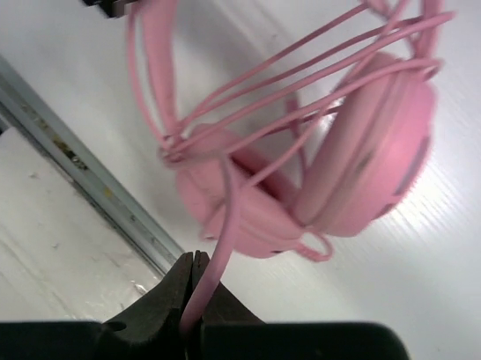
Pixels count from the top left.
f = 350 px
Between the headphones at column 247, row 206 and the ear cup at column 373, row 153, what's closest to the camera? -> ear cup
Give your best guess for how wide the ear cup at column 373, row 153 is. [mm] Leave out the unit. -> 56
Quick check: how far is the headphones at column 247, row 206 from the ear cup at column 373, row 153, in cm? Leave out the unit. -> 8.0
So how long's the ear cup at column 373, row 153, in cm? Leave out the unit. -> 10.3
